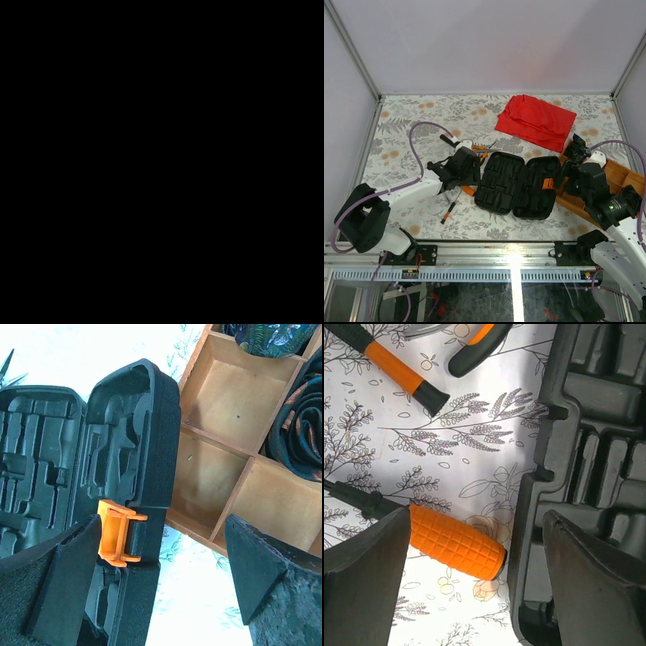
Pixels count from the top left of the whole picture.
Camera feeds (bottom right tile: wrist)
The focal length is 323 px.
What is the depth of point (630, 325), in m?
0.165
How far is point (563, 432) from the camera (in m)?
0.165
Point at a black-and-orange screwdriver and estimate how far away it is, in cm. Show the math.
Location: (365, 343)
Opposite edges: (353, 347), (366, 331)
Apparent span = √((366 − 353)² + (347 − 331)²) = 21 px
Real span ≈ 1.1 cm
Distance = focal length × real span ÷ apparent span = 323 × 1.1 ÷ 21 = 16.9 cm
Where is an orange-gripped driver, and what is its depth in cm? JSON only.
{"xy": [456, 541], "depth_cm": 17.7}
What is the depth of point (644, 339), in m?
0.167
